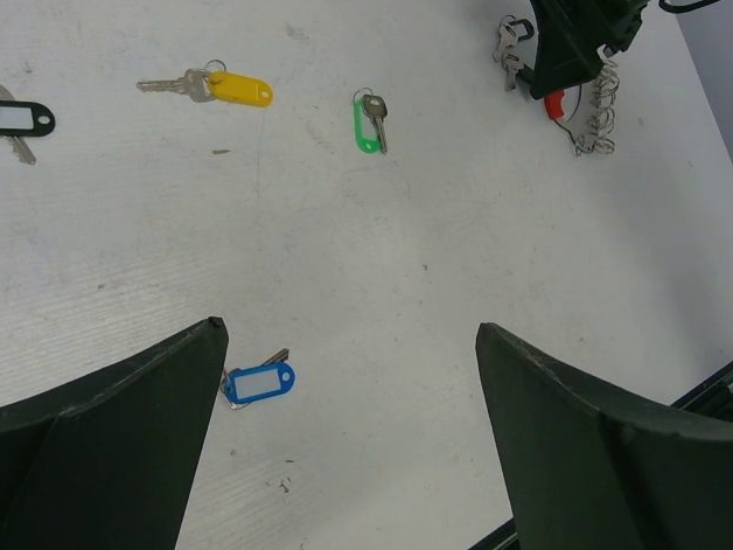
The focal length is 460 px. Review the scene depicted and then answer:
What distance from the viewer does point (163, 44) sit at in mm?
329

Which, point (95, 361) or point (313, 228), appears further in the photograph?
point (313, 228)

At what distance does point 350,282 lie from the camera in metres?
0.356

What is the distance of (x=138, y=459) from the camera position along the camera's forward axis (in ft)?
0.311

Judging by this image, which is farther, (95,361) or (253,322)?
(253,322)

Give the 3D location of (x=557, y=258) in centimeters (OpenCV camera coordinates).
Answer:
(19.2, -1.6, 46.1)

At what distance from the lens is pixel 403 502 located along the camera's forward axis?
0.339m

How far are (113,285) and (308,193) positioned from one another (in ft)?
0.495

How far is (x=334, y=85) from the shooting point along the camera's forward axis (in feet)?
1.267

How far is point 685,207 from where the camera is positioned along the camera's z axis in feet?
1.910

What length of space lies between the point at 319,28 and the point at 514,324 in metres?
0.311

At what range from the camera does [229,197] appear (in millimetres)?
327

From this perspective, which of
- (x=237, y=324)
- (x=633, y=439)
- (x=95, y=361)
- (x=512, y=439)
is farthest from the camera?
(x=237, y=324)

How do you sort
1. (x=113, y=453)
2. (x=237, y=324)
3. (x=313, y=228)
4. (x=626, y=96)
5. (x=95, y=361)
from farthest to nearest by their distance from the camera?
(x=626, y=96) > (x=313, y=228) > (x=237, y=324) > (x=95, y=361) > (x=113, y=453)

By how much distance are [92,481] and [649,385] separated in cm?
54.2

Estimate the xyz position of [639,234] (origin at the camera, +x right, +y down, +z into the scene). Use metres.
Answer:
(0.315, -0.047, 0.528)

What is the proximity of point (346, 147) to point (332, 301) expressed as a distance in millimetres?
129

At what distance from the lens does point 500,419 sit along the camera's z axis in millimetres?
124

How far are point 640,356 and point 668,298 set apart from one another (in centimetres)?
9.3

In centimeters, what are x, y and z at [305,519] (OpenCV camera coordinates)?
(-4.1, 16.5, 30.6)

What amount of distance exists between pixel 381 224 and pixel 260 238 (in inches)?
3.97

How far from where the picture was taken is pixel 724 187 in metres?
0.634

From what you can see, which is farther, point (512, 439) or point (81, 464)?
point (512, 439)
